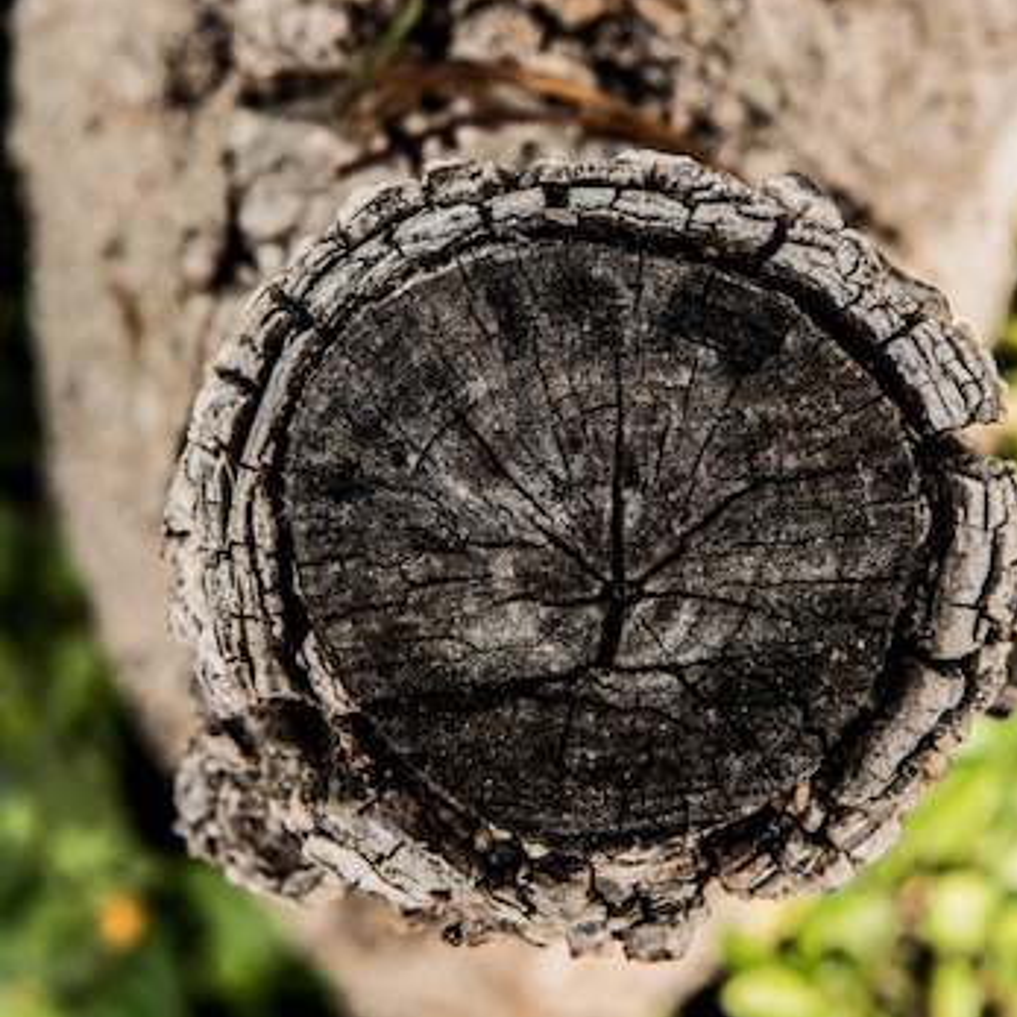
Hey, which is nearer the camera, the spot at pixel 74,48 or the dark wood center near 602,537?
The dark wood center near 602,537.

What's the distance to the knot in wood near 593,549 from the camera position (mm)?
About 347 millimeters.

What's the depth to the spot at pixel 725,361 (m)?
About 0.348 meters.

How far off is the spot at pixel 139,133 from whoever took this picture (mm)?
About 495 millimeters.

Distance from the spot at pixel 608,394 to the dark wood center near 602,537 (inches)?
About 0.8 inches.

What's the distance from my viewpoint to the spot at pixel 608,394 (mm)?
About 347 millimeters.

